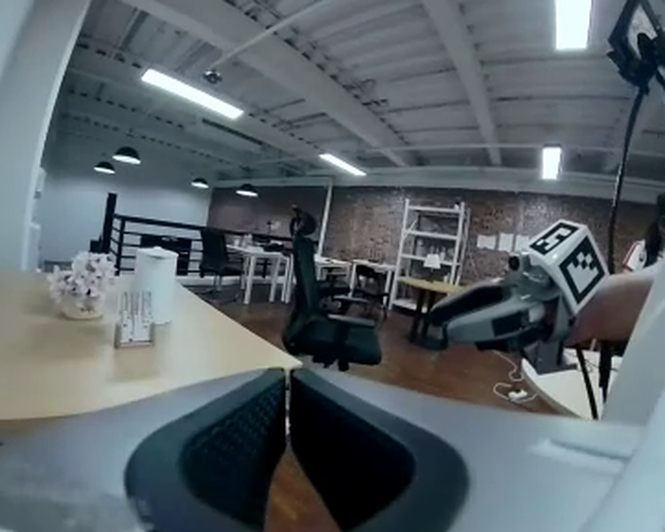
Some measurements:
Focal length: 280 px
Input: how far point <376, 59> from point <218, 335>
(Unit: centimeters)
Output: 286.5 cm
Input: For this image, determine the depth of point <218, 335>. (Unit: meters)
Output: 0.817 m
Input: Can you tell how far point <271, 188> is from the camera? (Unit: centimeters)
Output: 455.0 cm
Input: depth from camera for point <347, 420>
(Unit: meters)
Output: 0.080 m
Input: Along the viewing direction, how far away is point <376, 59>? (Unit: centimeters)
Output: 235.7 cm
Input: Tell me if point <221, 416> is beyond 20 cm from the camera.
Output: no
